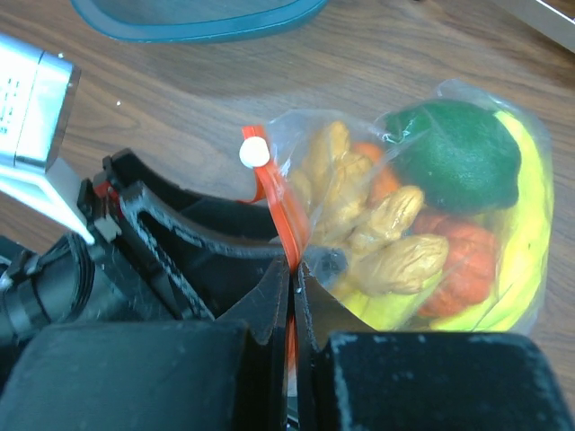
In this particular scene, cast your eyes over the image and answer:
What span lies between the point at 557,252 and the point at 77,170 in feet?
1.582

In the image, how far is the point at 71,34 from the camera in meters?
0.376

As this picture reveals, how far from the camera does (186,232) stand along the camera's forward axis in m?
0.144

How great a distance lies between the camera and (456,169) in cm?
24.0

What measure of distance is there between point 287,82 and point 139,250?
24.1 centimetres

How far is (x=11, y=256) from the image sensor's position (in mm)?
401

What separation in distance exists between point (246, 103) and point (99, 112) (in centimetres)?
16.6

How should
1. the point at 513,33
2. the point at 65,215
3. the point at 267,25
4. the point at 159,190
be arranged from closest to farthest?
the point at 65,215, the point at 159,190, the point at 267,25, the point at 513,33

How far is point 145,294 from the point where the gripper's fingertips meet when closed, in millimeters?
67

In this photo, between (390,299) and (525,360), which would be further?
(390,299)

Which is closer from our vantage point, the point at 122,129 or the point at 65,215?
the point at 65,215

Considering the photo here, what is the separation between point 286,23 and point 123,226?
0.632ft

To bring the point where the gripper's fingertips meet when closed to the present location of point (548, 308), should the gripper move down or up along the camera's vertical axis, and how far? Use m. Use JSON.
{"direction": "down", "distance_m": 0.059}

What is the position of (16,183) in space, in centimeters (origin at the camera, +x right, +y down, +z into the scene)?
(-10.3, -1.4, 13.0)

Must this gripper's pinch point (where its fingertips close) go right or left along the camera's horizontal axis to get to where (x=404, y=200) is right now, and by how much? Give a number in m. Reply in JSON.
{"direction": "right", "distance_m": 0.068}

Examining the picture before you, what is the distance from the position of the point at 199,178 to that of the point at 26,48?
0.793ft

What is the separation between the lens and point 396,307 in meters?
0.210

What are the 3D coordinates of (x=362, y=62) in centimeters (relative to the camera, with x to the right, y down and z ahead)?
(6.2, -14.6, 32.3)

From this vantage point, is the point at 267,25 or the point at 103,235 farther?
the point at 267,25

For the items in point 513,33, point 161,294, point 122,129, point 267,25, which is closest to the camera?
point 161,294

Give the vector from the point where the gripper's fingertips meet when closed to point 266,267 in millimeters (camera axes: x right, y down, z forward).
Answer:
(-12, 4, 17)

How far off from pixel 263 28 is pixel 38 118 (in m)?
0.183

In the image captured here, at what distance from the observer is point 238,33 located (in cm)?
26.3

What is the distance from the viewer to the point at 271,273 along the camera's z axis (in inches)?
4.70

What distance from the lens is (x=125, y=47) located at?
0.366m

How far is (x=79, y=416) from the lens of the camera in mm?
29

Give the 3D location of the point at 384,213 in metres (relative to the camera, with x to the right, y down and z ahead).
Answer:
(0.054, -0.005, 0.213)
